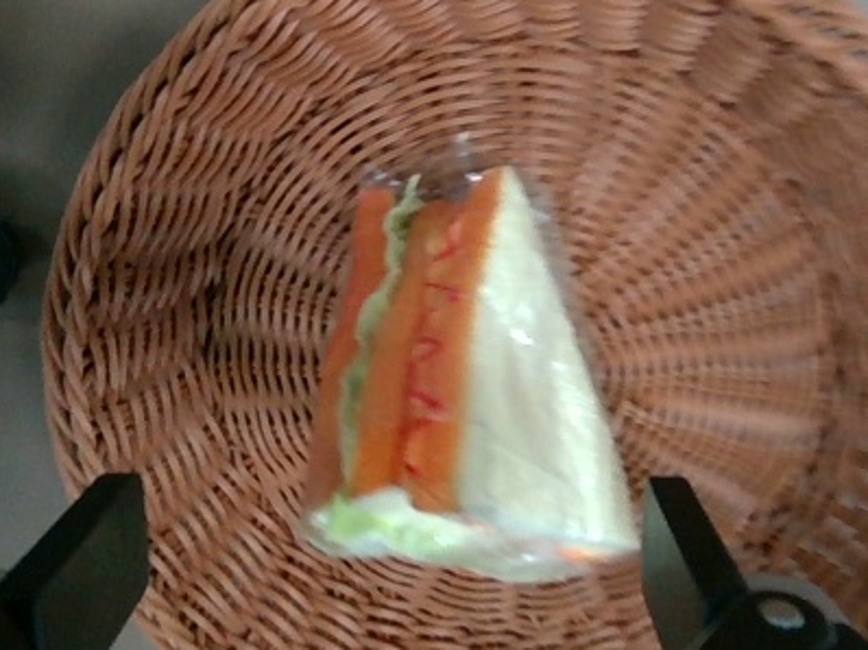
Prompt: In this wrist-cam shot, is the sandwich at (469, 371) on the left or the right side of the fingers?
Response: The answer is right.

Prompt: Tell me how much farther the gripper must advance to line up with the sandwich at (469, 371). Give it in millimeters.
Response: Estimated 39 millimeters.

